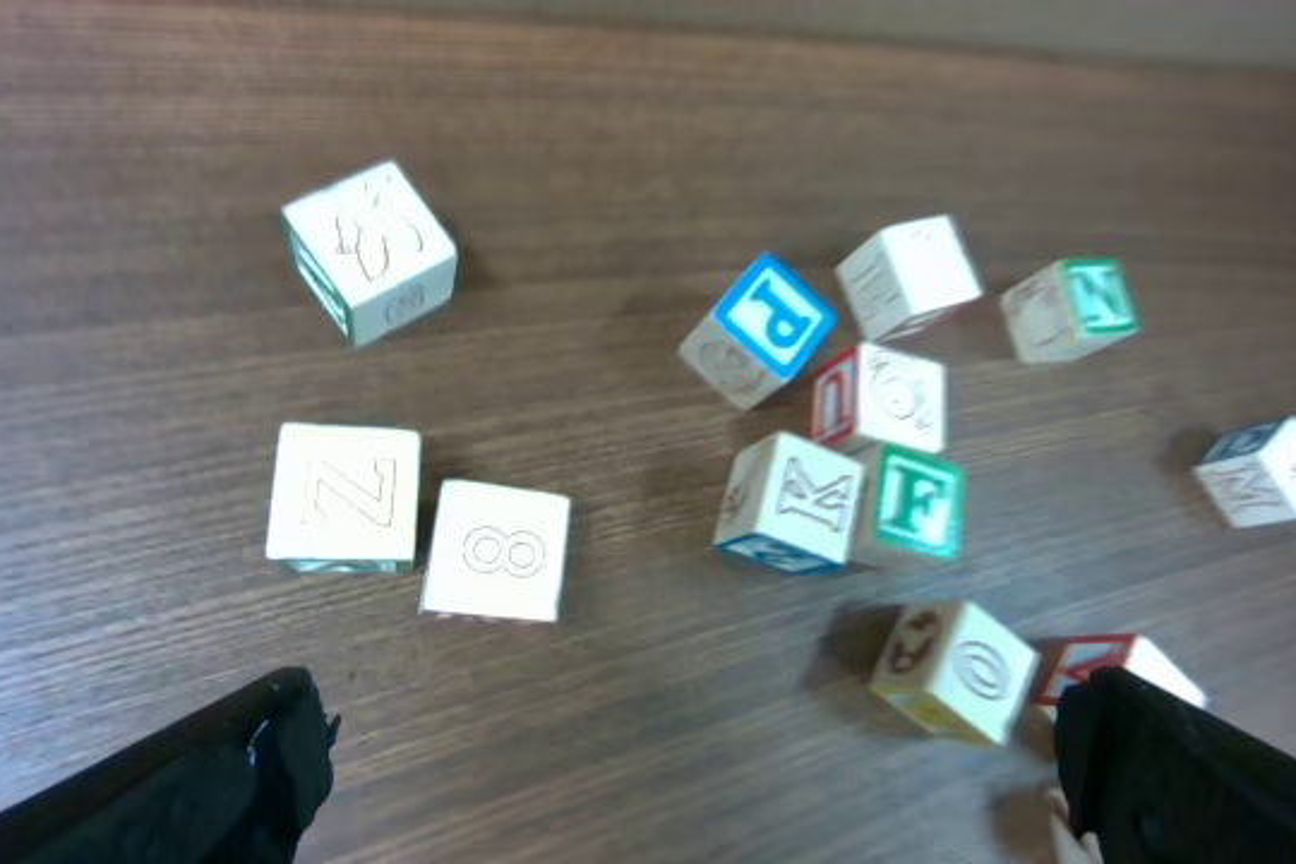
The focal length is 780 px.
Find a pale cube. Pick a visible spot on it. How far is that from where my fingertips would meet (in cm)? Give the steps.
Where the fingertips would meet: at (696, 709), depth: about 9.5 cm
Pale cube: at (375, 253), depth: about 18.8 cm
Forward = object depth - fingertip depth = 18.8 - 9.5 = 9.3 cm
Right of the fingertips: about -7.9 cm
Down from the fingertips: about -7.7 cm
Straight-line distance = sqrt(forward^2 + right^2 + down^2) = sqrt(9.3^2 + (-7.9)^2 + (-7.7)^2) = 14.4 cm
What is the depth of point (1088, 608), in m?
0.274
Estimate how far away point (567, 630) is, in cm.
20.9
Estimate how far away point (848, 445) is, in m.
0.230
